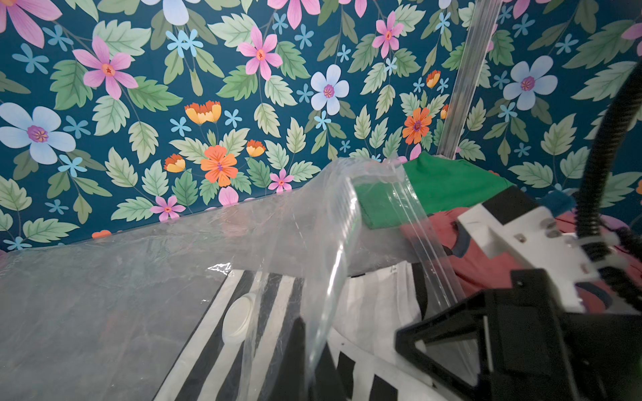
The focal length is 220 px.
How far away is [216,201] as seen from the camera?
0.483m

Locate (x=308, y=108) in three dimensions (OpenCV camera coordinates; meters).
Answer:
(-0.004, -0.178, 0.455)

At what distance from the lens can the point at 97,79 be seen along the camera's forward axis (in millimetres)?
338

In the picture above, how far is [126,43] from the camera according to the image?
33.0 centimetres

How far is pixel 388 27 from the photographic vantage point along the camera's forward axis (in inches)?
16.77

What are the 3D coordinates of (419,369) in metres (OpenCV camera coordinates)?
(0.073, 0.106, 0.151)

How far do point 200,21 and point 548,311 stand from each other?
1.587ft

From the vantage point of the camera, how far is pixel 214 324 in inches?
10.48

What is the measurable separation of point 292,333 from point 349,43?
1.562ft

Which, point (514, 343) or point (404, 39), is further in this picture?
point (404, 39)

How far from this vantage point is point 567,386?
89mm

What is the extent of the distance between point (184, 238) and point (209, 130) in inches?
7.54

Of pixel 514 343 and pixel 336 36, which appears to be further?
pixel 336 36

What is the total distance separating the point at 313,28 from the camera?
394 mm

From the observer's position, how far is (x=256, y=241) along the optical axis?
1.257 ft

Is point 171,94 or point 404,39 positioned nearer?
point 171,94

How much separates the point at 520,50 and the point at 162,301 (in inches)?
28.76

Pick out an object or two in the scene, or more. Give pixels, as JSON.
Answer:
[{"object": "ridged zip-seal strip", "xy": [422, 239]}]
